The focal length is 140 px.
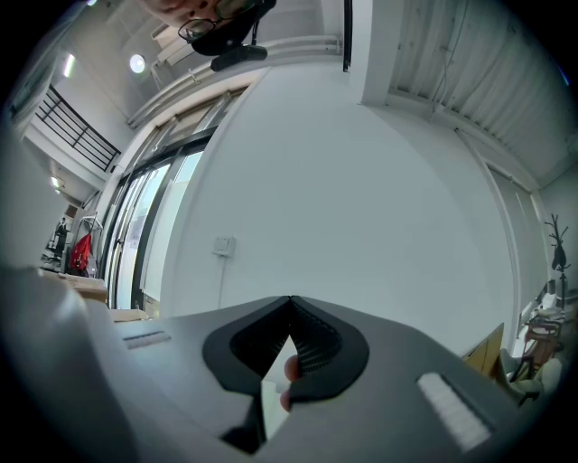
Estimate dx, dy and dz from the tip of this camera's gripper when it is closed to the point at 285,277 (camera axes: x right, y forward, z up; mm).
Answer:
(-7, 378, -125)

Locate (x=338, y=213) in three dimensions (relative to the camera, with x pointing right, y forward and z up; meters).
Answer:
(0.194, 0.528, 0.059)

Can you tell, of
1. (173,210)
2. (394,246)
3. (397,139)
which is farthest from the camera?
(173,210)

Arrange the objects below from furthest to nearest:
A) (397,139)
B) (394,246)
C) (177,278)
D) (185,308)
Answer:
(397,139)
(177,278)
(185,308)
(394,246)

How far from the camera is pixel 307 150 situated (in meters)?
0.659

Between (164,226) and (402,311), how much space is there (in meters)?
1.857

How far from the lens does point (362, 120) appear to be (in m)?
0.690

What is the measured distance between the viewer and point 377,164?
1.880ft

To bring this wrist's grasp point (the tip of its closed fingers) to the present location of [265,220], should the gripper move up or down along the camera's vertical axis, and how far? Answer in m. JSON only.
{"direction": "up", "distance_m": 0.088}

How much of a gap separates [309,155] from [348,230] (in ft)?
1.378

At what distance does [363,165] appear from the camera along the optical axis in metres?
0.583

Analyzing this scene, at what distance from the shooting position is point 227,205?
628 mm

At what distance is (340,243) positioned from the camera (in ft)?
1.612

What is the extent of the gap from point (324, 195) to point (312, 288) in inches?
14.60

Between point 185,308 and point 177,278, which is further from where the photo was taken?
point 177,278

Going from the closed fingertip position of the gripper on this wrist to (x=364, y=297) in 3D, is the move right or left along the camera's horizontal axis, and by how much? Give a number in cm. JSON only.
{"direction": "right", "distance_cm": 26.9}

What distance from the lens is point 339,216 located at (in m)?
0.525

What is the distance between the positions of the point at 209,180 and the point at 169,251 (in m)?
0.454

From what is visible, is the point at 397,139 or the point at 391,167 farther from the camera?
the point at 397,139

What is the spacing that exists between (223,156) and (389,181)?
37.00 inches

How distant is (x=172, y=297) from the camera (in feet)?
1.671

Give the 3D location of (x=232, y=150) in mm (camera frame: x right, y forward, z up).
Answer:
(-362, 764, 495)

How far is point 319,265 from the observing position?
0.479 metres

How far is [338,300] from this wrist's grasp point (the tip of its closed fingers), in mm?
417

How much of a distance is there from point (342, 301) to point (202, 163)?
1063 mm

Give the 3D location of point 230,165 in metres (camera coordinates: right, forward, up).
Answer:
(-0.342, 0.719, 0.369)

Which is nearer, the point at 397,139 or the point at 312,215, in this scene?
the point at 312,215
